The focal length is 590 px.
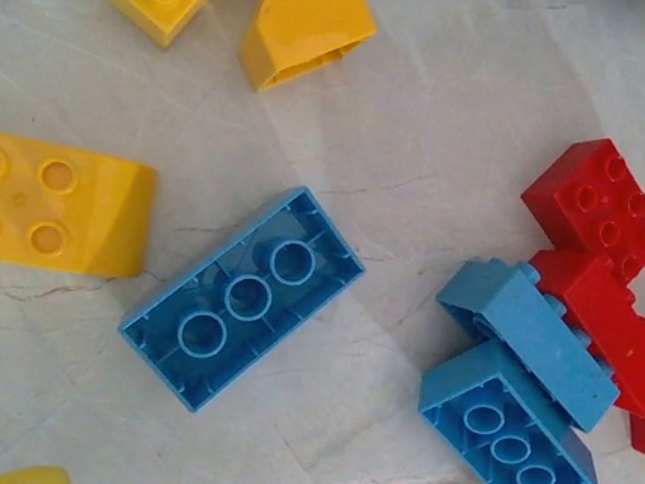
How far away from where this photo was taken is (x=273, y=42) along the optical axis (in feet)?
0.515

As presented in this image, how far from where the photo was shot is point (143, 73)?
17.8 centimetres

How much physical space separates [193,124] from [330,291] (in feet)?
0.213

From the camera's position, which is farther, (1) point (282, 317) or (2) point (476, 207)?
(2) point (476, 207)

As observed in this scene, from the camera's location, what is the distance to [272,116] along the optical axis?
0.620ft

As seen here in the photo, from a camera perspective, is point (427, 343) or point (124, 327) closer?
point (124, 327)

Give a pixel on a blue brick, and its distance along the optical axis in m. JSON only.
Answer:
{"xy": [243, 296], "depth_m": 0.173}

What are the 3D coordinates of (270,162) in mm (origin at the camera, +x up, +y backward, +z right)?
(25, -190, -16)

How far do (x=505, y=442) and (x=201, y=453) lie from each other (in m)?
0.102

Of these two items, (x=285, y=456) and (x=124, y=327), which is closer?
(x=124, y=327)

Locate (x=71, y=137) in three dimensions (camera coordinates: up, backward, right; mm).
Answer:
(29, -174, -70)

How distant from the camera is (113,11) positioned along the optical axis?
175mm

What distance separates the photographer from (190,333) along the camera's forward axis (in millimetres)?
169

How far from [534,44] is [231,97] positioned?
0.113 m

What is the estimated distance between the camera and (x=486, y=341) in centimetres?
19.3

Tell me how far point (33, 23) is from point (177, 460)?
0.133m

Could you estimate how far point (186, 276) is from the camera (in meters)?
0.161

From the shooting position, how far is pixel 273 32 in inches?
6.17
